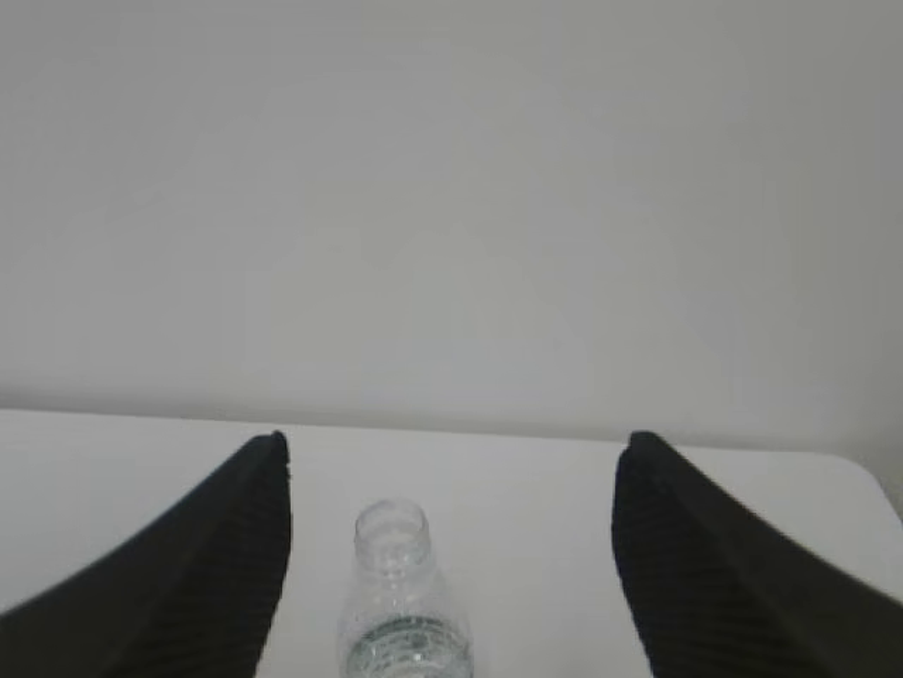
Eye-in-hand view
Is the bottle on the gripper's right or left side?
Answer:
left
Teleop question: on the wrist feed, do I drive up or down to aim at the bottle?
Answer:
down
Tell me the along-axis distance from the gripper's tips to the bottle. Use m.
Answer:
0.113 m
